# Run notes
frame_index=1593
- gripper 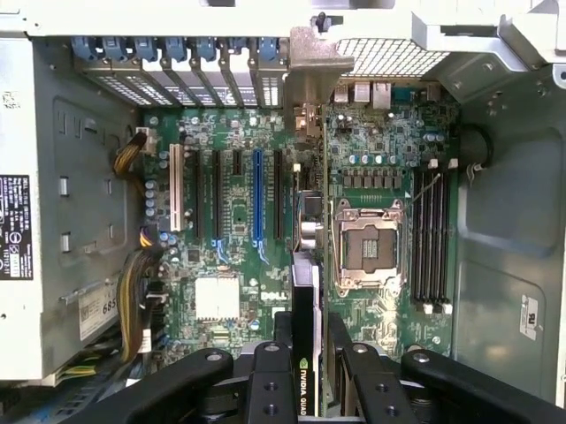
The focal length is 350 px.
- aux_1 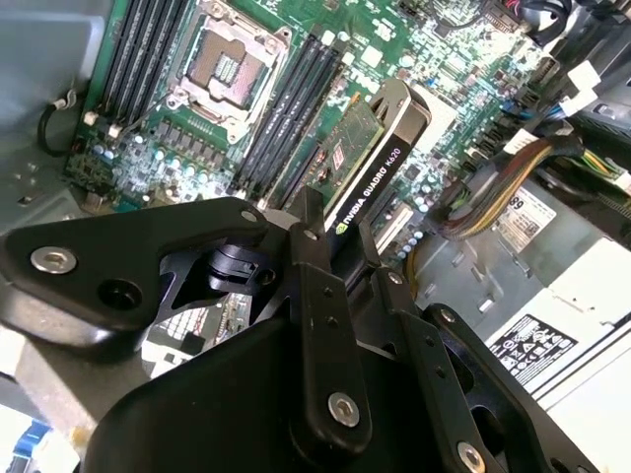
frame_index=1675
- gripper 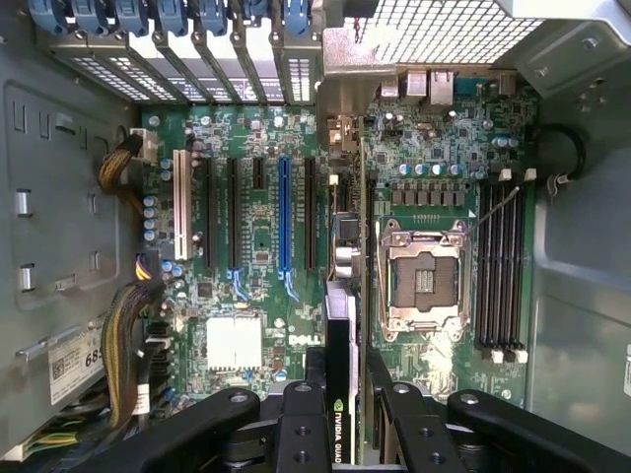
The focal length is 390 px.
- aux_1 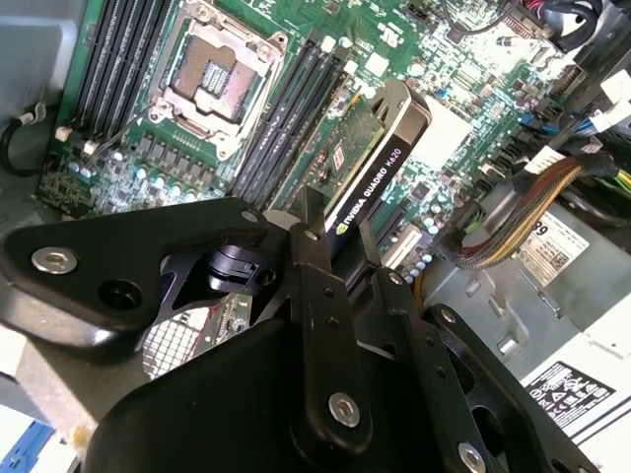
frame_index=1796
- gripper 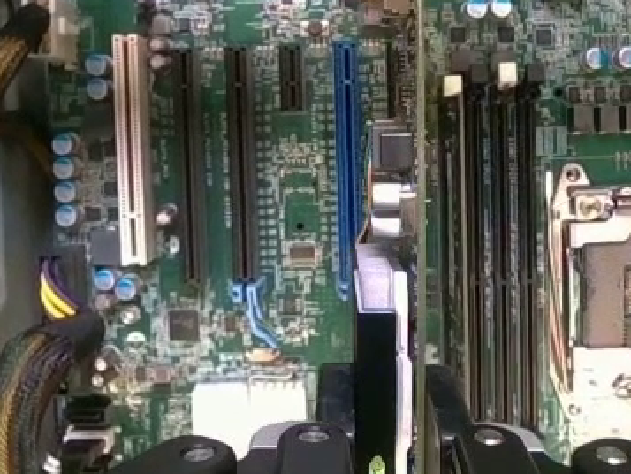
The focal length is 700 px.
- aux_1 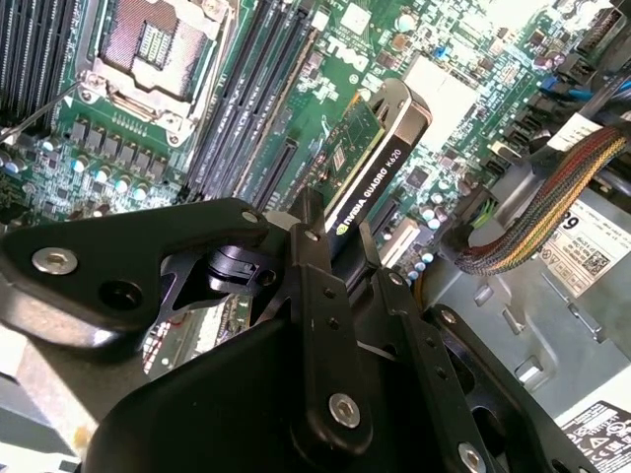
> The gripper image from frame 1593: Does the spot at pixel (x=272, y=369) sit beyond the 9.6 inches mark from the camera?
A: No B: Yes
A
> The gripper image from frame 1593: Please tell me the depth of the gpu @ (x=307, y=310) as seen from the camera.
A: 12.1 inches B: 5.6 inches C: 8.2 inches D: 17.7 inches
B
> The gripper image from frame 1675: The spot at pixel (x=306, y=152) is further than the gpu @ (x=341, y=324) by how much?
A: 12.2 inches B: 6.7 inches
B
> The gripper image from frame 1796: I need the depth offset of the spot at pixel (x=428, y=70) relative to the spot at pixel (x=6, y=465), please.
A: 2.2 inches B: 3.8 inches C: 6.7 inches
A
